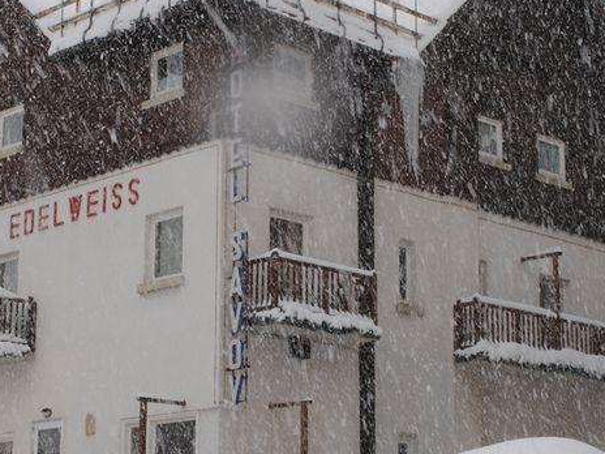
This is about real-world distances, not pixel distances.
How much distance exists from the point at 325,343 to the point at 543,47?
31.4 ft

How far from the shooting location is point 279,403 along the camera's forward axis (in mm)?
20387

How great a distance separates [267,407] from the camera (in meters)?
20.9

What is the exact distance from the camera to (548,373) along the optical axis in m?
24.7

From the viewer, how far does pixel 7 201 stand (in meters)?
25.3

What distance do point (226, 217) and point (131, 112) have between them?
331 cm

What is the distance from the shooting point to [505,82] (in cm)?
2694

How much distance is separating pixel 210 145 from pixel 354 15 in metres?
3.76

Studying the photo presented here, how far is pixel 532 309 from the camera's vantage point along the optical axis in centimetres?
2427

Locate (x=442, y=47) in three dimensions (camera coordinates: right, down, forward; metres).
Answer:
(2.59, -3.33, 25.53)

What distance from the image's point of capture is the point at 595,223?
92.8ft

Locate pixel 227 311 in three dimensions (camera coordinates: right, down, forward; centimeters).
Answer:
(-114, 127, 2076)

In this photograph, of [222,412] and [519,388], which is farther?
[519,388]

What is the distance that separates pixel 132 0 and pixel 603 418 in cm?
1202

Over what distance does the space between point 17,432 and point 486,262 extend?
8.99 m

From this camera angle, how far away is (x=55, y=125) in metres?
24.8

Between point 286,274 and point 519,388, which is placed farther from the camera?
point 519,388

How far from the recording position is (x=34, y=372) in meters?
23.6

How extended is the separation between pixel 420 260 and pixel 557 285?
2.57m

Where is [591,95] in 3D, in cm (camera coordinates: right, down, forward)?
(608, -277, 2921)
